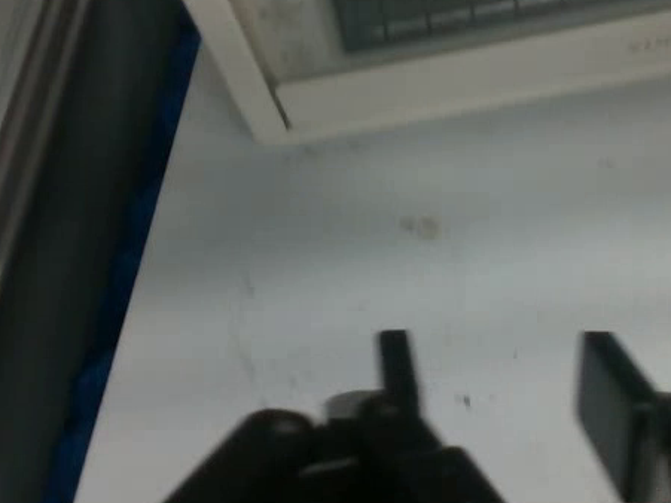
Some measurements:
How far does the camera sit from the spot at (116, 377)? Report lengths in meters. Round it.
0.50

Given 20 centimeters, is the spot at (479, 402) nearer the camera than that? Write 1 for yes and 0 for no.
0

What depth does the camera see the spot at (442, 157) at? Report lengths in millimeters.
508

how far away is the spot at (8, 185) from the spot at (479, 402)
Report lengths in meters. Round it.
0.38

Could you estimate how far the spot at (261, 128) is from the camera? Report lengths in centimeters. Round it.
46

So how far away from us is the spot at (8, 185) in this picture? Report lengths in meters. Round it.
0.65

